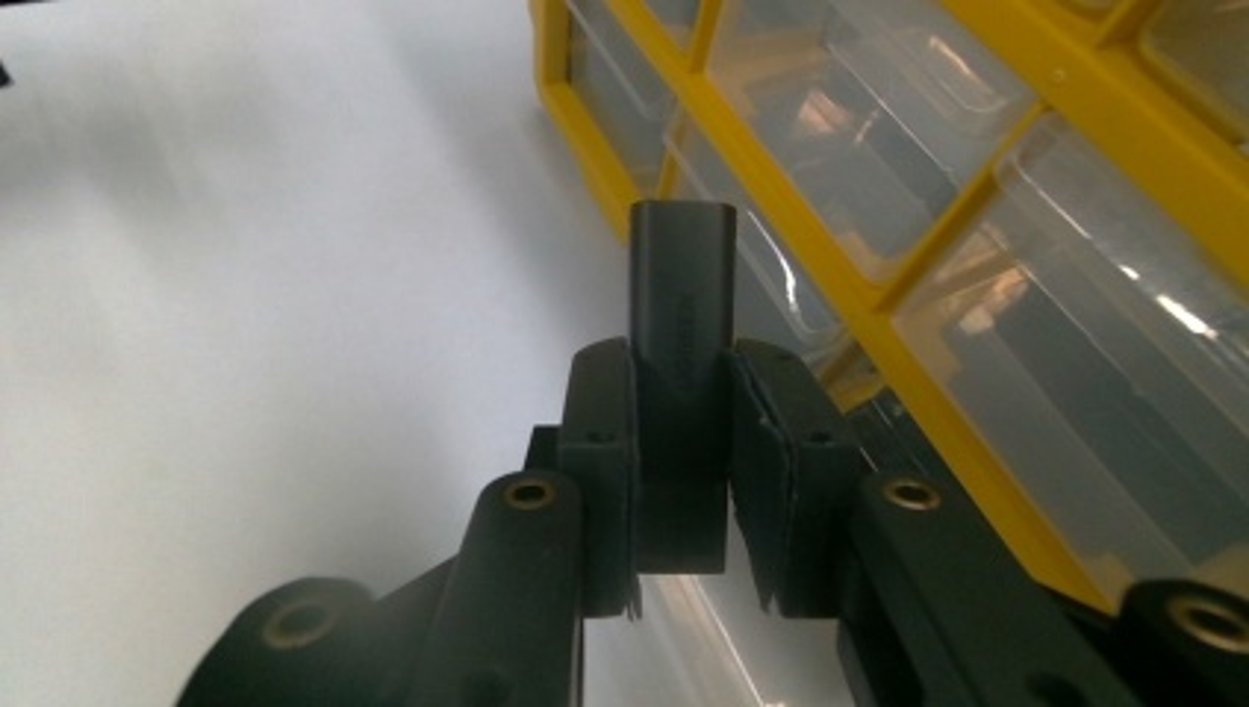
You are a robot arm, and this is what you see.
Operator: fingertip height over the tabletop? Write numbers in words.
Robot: eighteen centimetres
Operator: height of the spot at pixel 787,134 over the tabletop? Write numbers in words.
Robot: thirteen centimetres
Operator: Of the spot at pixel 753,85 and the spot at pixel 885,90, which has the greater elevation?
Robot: the spot at pixel 885,90
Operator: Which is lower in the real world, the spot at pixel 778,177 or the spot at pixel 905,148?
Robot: the spot at pixel 778,177
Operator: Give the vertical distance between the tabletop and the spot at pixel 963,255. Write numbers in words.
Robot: fifteen centimetres
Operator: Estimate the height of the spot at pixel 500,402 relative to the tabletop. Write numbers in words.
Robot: zero centimetres
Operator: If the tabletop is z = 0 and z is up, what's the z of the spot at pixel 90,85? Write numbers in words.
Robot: zero centimetres
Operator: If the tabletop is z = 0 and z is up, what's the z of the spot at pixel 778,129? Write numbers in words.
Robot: thirteen centimetres
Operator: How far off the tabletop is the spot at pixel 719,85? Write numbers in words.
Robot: twelve centimetres
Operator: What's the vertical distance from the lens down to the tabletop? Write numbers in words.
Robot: twenty-eight centimetres
